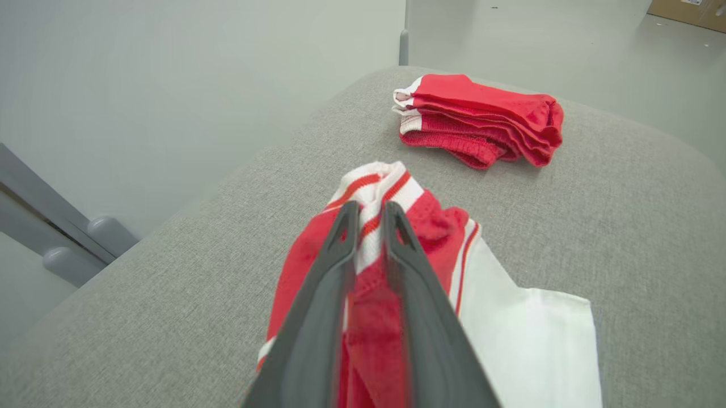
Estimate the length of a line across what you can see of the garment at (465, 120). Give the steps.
Real size ≈ 15.4 cm
Edge pixels: (394, 103), (561, 143)
Apparent size = √((561 - 394)² + (143 - 103)²) = 172 px
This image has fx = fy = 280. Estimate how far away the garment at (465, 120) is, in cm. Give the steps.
Distance = focal length × real size / apparent size = 280 × 15.4 / 172 = 25.1 cm
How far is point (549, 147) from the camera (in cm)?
24.2
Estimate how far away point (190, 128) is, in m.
0.488
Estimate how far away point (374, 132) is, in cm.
32.0
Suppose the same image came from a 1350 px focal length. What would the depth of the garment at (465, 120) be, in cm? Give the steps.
Distance = focal length × real size / apparent size = 1350 × 15.4 / 172 = 120.9 cm
